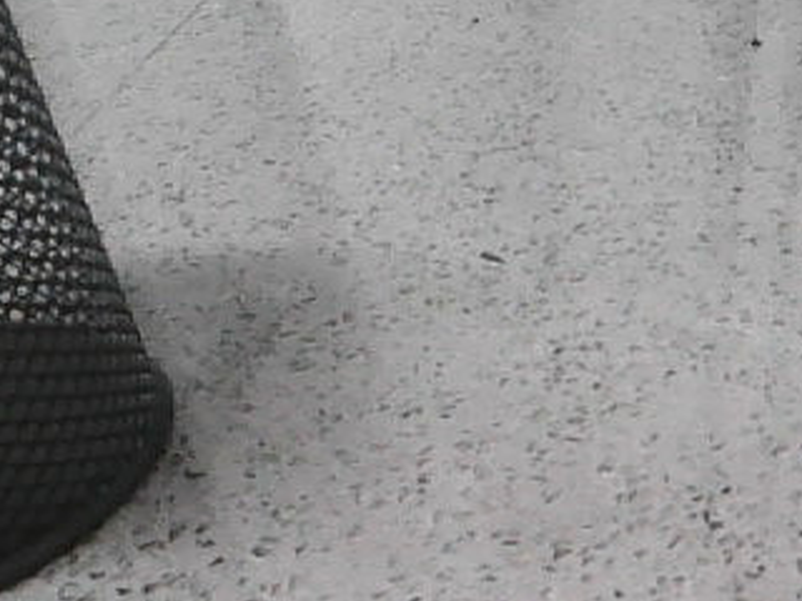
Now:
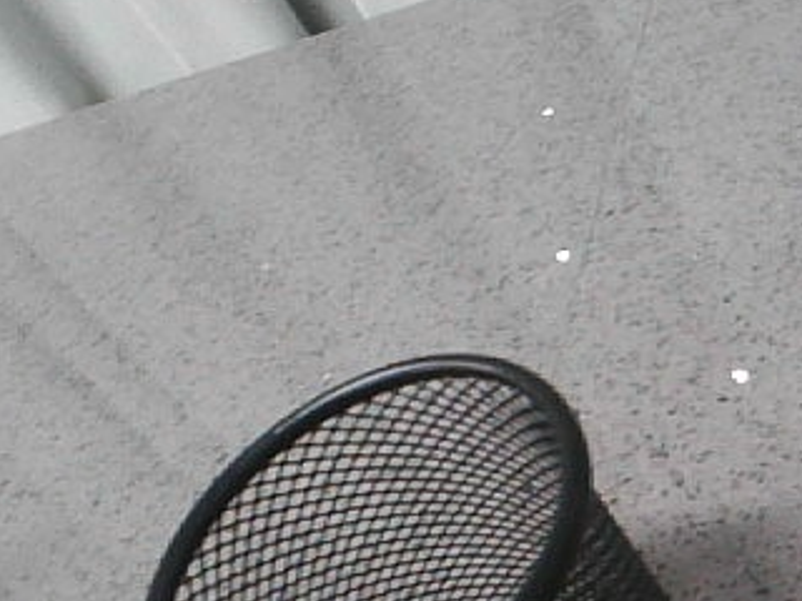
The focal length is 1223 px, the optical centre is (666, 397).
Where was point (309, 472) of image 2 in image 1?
out of view
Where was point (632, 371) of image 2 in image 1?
[173, 134]
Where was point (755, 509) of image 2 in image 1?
[268, 249]
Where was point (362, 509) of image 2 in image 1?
out of view
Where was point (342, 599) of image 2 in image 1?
out of view
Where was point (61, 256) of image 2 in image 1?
out of view
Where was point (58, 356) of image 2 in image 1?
out of view
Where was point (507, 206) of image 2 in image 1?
[90, 1]
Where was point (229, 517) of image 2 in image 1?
out of view
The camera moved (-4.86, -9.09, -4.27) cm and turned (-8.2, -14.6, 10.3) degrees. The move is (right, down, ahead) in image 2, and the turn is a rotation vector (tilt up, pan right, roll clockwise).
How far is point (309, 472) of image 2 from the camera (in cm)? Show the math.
Match in image 1: out of view, so can't triangulate
Depth by eye ≈ 25.9 cm
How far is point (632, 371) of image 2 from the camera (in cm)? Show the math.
Match in image 1: (173, 134)
Lens distortion: small
With the camera's turn undone = (173, 134) rotated by (8.2, 14.6, -10.3) degrees = (444, 33)
Shift in y = 33 − 371 = -338 px
Pixels from centre = 33 − 397 = -364 px
Depth = (focal length × move down − pixels from centre × move ahead) ÷ shift = (1223 × (-9.09) − (-364) × (-4.27)) ÷ (-338) = (-11117.07 − 1554.28) ÷ (-338) = -12671.35 ÷ (-338) = 37.5 cm
